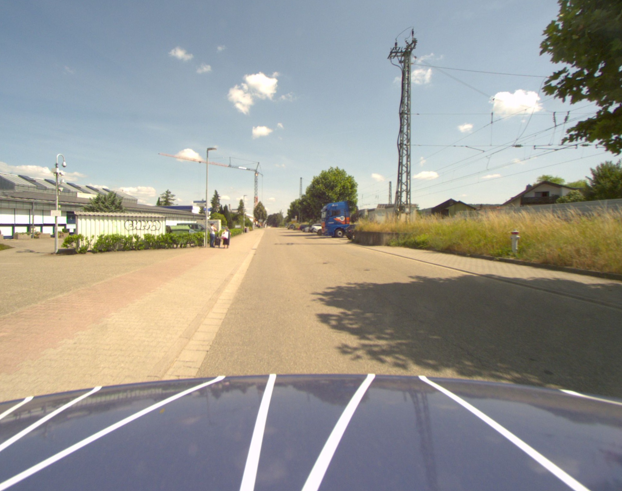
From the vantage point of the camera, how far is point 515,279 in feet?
30.6

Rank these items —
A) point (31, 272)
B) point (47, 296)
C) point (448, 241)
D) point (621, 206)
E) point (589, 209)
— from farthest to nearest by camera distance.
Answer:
1. point (589, 209)
2. point (621, 206)
3. point (448, 241)
4. point (31, 272)
5. point (47, 296)

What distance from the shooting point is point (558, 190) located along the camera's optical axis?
5773 centimetres

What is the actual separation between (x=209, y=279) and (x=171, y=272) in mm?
1647

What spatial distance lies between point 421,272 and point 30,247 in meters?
22.9

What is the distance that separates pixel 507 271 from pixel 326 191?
27526 millimetres

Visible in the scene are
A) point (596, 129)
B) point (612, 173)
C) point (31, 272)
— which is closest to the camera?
point (596, 129)

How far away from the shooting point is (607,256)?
9.13 metres

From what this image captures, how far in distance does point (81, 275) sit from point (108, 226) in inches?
308

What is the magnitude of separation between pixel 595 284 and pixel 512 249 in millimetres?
4075

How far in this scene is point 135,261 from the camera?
11.7 metres

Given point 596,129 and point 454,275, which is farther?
point 454,275

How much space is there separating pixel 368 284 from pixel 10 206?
28.2m

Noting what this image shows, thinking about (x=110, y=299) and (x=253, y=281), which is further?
(x=253, y=281)

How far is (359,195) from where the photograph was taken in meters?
40.1

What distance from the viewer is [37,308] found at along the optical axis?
4.81 meters

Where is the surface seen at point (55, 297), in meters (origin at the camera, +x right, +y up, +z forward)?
(-5.49, -1.12, 5.63)

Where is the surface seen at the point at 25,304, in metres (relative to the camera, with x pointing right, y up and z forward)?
(-5.56, -1.16, 5.04)

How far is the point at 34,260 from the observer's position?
12.6 m

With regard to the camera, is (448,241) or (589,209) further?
(589,209)

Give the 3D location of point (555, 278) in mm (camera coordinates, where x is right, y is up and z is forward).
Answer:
(6786, -903, 9321)

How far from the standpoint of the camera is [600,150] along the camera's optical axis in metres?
7.08

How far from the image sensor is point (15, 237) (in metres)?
20.5
